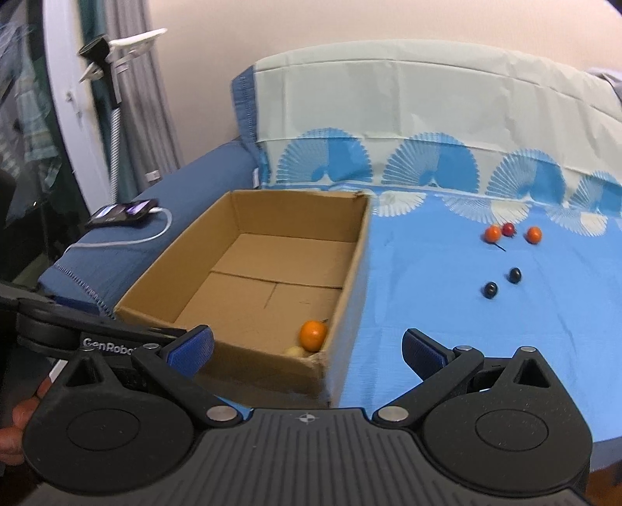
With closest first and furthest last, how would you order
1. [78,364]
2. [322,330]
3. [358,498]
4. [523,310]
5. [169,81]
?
[358,498] < [78,364] < [322,330] < [523,310] < [169,81]

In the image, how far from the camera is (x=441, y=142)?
0.652m

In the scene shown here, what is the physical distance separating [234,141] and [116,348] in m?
0.832

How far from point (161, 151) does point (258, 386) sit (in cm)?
103.9

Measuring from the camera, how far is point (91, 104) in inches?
28.56

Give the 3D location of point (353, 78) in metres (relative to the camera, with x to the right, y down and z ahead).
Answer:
(0.119, -0.472, 0.645)

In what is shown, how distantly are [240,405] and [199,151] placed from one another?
104.3 centimetres

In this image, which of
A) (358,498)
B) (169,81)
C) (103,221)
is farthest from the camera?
(169,81)

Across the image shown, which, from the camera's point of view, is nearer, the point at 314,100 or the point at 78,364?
the point at 78,364

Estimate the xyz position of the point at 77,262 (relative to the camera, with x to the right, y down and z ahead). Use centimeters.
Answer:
(-36.5, 0.4, 35.4)

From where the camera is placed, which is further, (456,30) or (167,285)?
(456,30)

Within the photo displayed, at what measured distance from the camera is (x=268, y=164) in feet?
2.616

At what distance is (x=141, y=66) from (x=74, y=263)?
34.90 inches

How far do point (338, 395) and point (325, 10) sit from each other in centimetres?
97.1

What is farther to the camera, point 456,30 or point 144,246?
point 456,30

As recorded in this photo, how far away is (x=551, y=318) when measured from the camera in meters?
0.347

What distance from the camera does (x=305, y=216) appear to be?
54.4cm

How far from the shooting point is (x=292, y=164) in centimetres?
78.2

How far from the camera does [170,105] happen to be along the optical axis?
98.5cm

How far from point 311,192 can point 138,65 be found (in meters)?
0.906

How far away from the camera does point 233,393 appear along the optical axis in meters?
0.321

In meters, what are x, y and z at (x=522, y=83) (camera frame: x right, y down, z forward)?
(0.568, -0.468, 0.505)

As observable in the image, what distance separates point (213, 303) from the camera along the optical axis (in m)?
0.453
